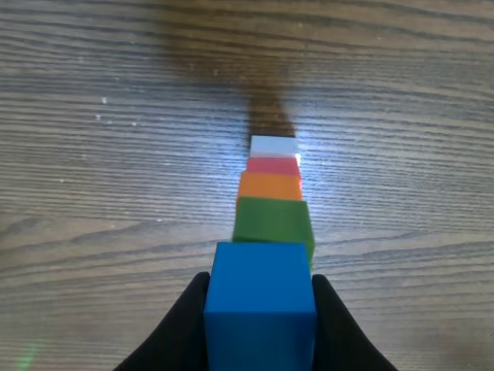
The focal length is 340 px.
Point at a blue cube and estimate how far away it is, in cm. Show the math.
Position in the image: (258, 313)
Edge pixels: (205, 306), (314, 306)
Span in pixels = 314 - 205 = 109 px
Physical span: about 2.5 cm
Depth = focal length * physical span / span in pixels = 340 * 2.5 / 109 = 7.8 cm
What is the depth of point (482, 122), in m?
0.190
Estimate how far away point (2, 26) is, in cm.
17.1
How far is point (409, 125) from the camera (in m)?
0.192
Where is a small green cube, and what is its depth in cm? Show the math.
Position in the image: (273, 221)
Edge pixels: (235, 222), (312, 232)
Span in pixels = sqrt((312 - 235)^2 + (232 - 222)^2) = 78 px
Physical span: about 2.8 cm
Depth = focal length * physical span / span in pixels = 340 * 2.8 / 78 = 12.2 cm
